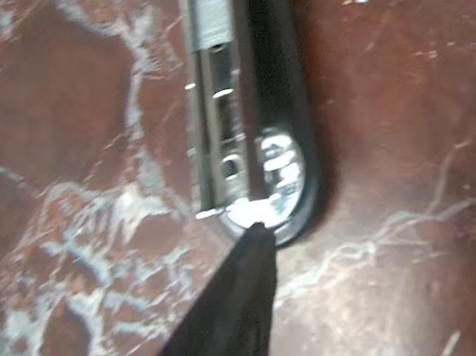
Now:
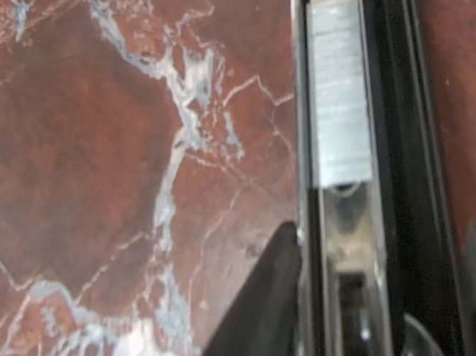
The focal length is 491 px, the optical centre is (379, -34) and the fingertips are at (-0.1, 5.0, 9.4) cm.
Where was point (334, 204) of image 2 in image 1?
[212, 58]
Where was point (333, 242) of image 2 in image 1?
[213, 81]
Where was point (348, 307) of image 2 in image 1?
[224, 116]
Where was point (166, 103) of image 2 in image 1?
[124, 48]
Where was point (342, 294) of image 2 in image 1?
[219, 109]
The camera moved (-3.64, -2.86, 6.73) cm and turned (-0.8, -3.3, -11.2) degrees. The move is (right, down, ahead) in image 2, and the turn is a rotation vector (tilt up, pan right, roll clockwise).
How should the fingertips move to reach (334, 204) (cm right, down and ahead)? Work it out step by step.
In image 1: (212, 58)
Lens distortion: small
Corrected for the turn = (212, 58) rotated by (0.8, 3.3, 11.2) degrees = (230, 19)
Parallax in y = 19 - 204 = -185 px
Pixels from centre = 19 - (-34) = 53 px
Depth = (focal length * move down - pixels from centre * move ahead) / parallax = (491 * (-2.86) - 53 * 6.73) / (-185) = (-1404.26 - 356.69) / (-185) = -1760.95 / (-185) = 9.5 cm
Right of the camera ~ -0.9 cm
Down from the camera ~ 4.3 cm
Offset = (right, down, depth) - fingertips = (-0.9, 4.3, 9.5) - (-0.1, 5.0, 9.4) = (-0.8, -0.7, 0.1) cm
Between the fingers? yes
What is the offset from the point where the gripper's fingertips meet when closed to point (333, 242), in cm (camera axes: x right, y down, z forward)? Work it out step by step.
In image 1: (213, 81)
Lens distortion: small
Corrected for the turn = (213, 81) rotated by (0.8, 3.3, 11.2) degrees = (226, 41)
Parallax in y = 41 - 242 = -201 px
Pixels from centre = 41 - (-34) = 75 px
Depth = (focal length * move down - pixels from centre * move ahead) / parallax = (491 * (-2.86) - 75 * 6.73) / (-201) = (-1404.26 - 504.75) / (-201) = -1909.01 / (-201) = 9.5 cm
Right of the camera ~ -0.9 cm
Down from the camera ~ 5.0 cm
Offset = (right, down, depth) - fingertips = (-0.9, 5.0, 9.5) - (-0.1, 5.0, 9.4) = (-0.8, 0.0, 0.1) cm
Between the fingers? yes
